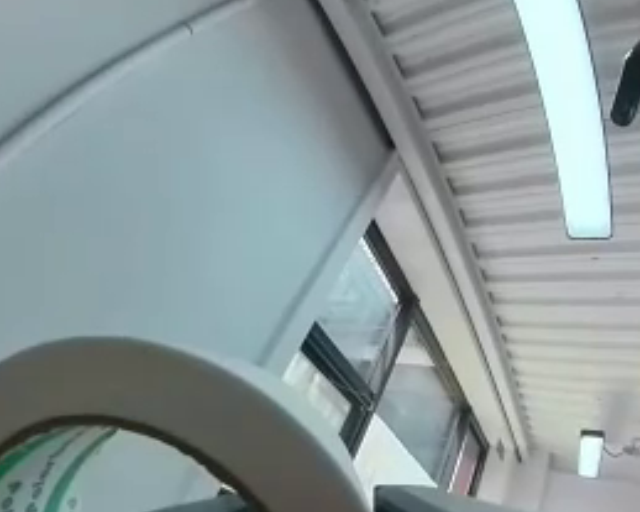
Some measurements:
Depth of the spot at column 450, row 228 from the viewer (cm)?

It's roughly 211.2 cm from the lens.

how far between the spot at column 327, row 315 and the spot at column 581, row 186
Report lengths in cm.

Looks like 130.0 cm.

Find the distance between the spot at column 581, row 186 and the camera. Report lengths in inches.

Depth: 51.4 in.

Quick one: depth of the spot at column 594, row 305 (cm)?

Approximately 216.1 cm.

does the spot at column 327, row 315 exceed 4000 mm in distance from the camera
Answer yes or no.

no

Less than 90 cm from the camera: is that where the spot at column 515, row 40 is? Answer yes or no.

no

